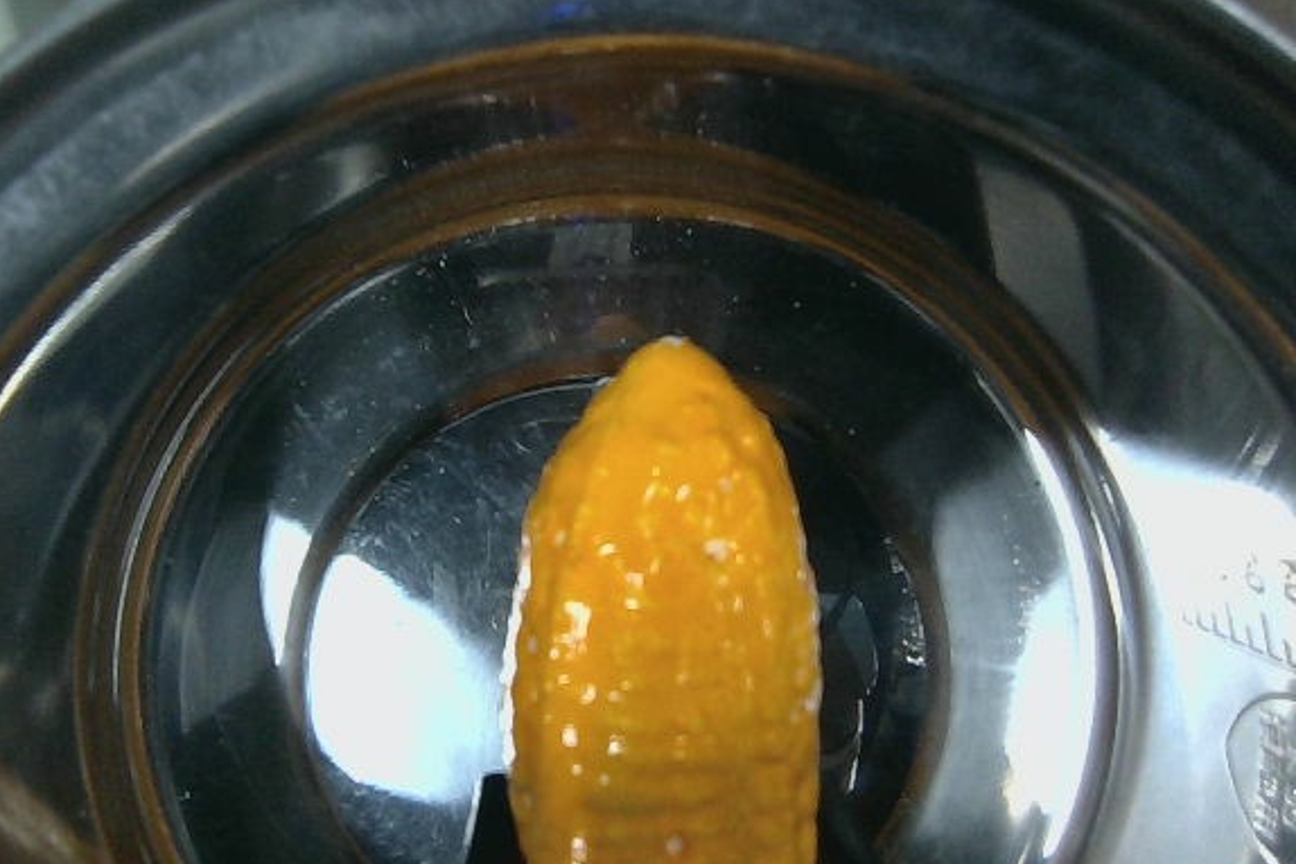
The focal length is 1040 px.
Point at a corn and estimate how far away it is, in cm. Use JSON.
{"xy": [660, 632], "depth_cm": 13.1}
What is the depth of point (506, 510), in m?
0.207
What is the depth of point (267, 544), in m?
0.201
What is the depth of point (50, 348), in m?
0.138
